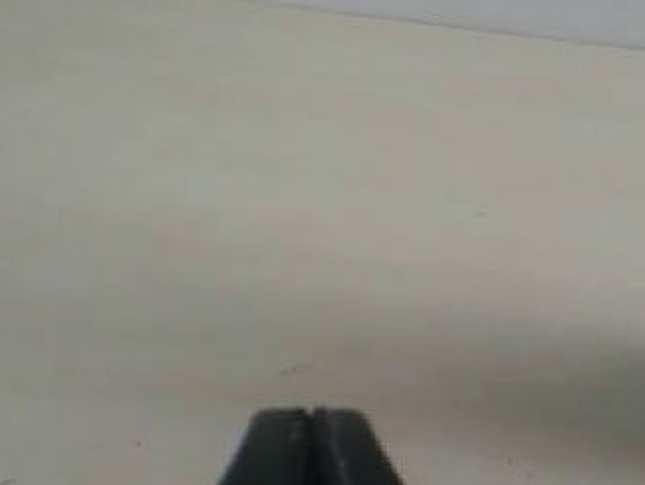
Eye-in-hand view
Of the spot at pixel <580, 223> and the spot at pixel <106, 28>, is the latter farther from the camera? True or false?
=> true
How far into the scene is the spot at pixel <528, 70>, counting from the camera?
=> approx. 24.2 in
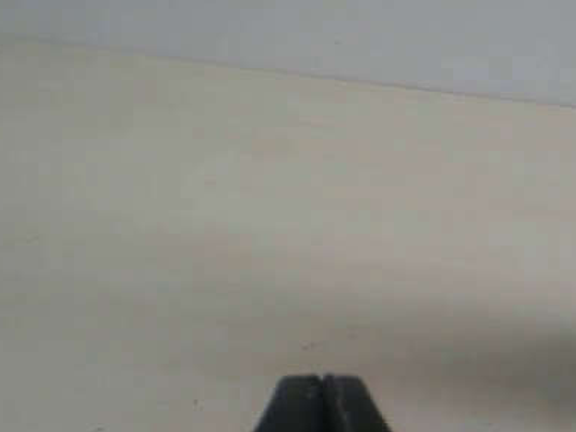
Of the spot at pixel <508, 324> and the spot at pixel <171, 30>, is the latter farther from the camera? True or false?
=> true
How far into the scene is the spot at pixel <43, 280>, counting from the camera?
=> approx. 16.0 in
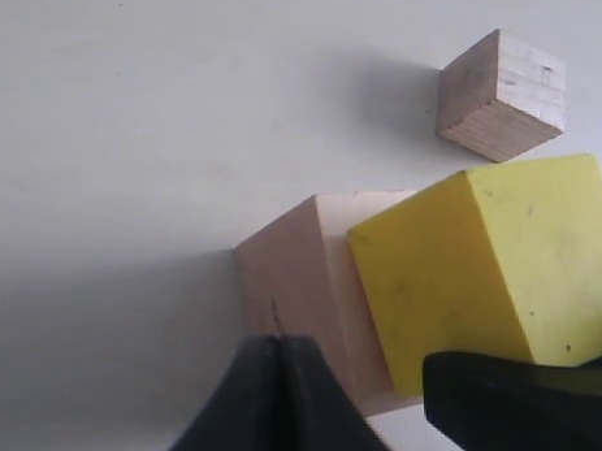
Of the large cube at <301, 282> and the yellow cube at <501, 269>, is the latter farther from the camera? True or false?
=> false
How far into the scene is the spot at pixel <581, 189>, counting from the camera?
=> approx. 7.9 in
